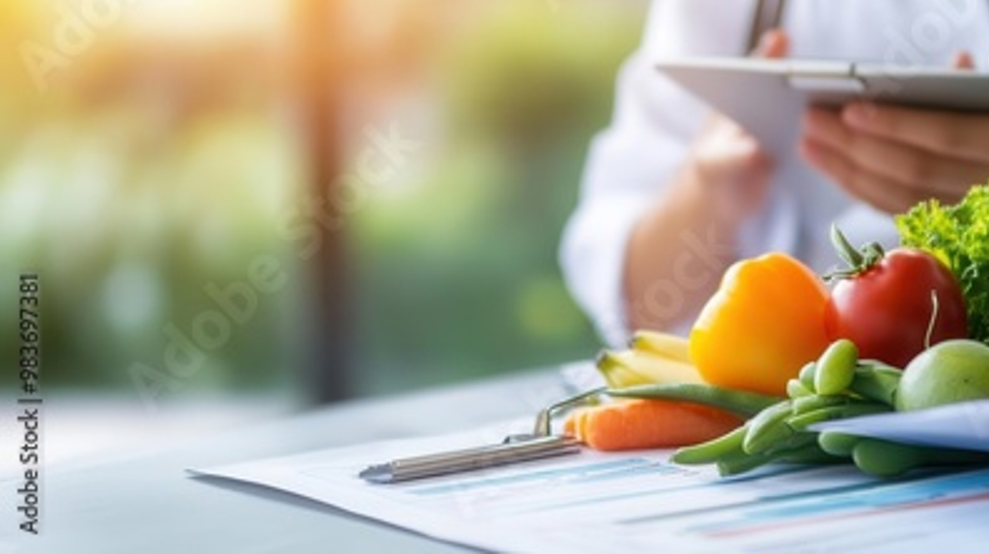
- Jaw opening for the red tomato at 895,303, in feet?
= 0.2
- Given the white tablet computer at 832,83 and the green bean at 703,395, return the one farther from the camera.
= white tablet computer
